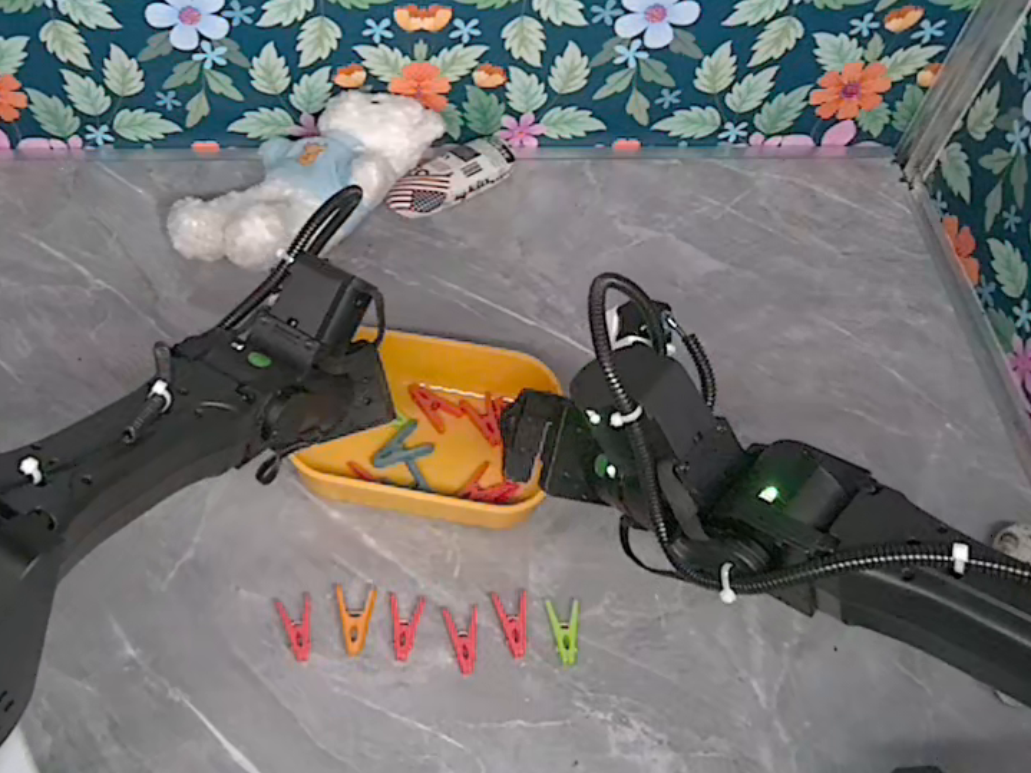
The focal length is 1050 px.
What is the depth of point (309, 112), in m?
1.214
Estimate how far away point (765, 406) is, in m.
1.022
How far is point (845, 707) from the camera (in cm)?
84.1
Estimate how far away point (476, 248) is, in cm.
113.9
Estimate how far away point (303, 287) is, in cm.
71.8
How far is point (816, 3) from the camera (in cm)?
111.3
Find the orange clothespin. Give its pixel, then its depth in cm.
(354, 626), 87.2 cm
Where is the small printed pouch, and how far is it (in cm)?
(456, 168), 116.4 cm
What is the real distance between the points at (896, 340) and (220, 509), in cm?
69.6
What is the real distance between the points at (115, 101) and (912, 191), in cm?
95.2
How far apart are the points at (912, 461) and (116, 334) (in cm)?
77.7
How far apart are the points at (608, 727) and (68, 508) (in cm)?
53.6
